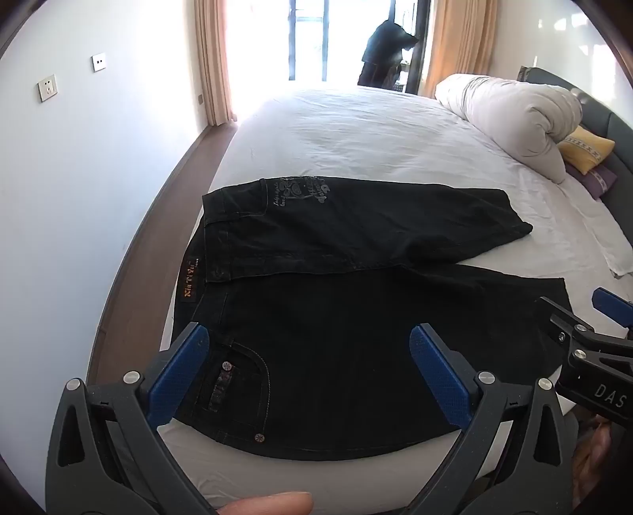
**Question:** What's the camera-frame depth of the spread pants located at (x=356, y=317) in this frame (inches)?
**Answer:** 11.4 in

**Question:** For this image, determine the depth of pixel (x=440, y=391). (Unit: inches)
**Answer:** 3.0 in

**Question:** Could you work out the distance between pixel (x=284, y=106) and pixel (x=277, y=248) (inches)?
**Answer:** 30.0 in

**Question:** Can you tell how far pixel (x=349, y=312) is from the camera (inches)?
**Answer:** 11.5 in

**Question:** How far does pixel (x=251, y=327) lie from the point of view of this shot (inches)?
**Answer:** 10.6 in

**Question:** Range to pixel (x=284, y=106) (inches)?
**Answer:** 32.9 in

